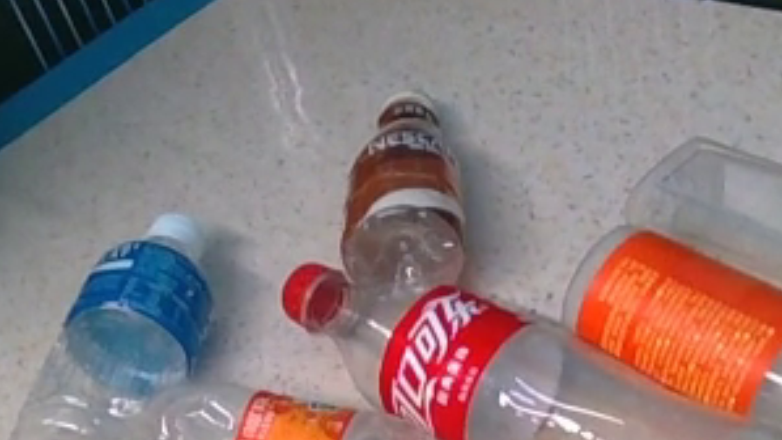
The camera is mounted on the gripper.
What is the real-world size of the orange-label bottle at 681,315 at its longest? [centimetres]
around 7.2 centimetres
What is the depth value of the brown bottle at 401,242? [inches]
around 18.1 inches
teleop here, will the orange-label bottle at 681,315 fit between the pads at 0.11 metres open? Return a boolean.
true
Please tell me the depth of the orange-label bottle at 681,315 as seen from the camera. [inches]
around 14.8 inches
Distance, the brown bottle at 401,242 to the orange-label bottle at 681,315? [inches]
around 5.2 inches
